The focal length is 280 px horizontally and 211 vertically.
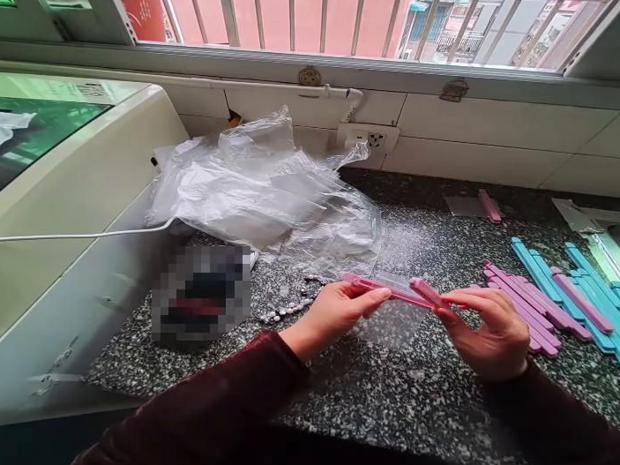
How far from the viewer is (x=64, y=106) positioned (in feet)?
1.221

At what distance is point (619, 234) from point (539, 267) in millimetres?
230

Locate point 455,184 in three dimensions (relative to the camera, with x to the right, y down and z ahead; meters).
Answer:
(0.313, -0.138, 0.602)

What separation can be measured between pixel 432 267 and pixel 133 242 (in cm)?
45.3

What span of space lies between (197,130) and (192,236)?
327mm

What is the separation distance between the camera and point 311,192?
46.4 cm

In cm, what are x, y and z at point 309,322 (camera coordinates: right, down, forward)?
(-0.1, 12.2, 28.1)

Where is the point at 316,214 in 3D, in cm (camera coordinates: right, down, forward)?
(1.1, -3.9, 45.9)

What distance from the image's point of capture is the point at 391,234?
47.8 centimetres

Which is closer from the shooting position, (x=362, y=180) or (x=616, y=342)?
(x=616, y=342)

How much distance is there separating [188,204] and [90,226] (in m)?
0.118

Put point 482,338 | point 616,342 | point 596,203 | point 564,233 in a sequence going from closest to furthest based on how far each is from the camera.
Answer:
1. point 482,338
2. point 616,342
3. point 564,233
4. point 596,203

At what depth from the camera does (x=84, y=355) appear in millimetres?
360

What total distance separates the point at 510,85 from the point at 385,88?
190mm

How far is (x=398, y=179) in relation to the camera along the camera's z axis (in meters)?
0.612

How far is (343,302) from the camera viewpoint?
0.920 feet

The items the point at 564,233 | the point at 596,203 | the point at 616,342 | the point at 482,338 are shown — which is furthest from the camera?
the point at 596,203

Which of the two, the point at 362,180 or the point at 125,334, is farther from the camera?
the point at 362,180

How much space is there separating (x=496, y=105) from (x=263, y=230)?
476mm

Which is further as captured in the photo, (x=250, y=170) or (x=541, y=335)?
(x=250, y=170)

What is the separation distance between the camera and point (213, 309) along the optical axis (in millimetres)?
344

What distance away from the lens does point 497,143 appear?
1.689 ft

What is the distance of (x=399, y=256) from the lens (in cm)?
44.4
